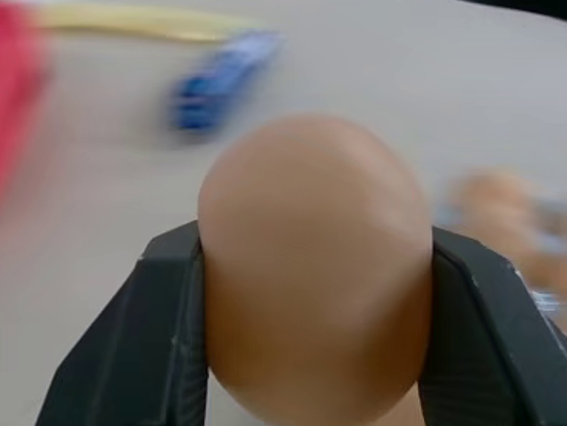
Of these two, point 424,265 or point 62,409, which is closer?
point 62,409

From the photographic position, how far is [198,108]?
0.358m

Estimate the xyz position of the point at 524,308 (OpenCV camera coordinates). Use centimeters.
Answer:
(2.8, 1.1, 7.2)

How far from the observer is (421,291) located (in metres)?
0.085

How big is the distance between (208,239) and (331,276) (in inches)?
0.75

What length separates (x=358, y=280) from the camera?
8.1 cm

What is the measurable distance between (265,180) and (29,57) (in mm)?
305

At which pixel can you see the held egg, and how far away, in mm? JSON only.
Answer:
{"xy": [315, 268], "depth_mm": 81}

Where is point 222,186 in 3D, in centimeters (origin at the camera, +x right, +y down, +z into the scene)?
(-0.9, -0.4, 8.8)

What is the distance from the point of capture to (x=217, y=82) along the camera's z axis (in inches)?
14.17

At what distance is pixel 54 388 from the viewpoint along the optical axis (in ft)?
0.217

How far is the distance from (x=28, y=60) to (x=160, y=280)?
1.005 feet

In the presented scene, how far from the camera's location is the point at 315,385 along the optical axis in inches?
3.31

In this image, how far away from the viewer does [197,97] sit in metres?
0.354

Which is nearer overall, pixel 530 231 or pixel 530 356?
pixel 530 356

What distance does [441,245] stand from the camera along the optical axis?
0.087m

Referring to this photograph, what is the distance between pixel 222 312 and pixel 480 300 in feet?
0.114
